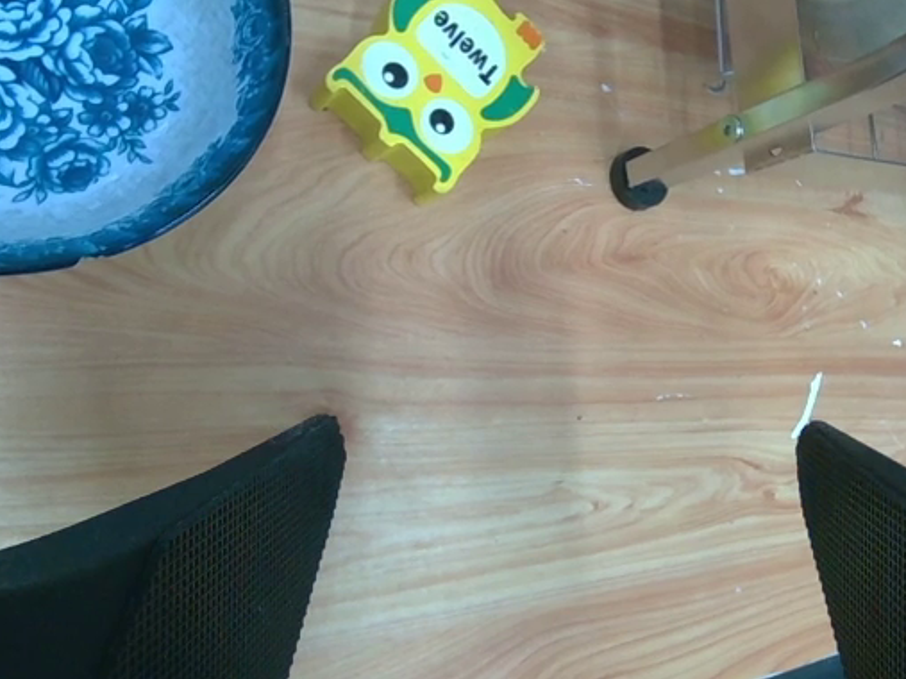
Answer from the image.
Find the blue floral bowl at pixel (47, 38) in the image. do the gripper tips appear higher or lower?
lower
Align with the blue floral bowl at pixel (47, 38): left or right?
left
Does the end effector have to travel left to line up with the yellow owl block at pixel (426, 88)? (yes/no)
yes
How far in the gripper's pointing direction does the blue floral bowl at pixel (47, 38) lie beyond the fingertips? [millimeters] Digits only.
94
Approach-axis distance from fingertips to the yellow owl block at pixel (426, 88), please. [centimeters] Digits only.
12.6
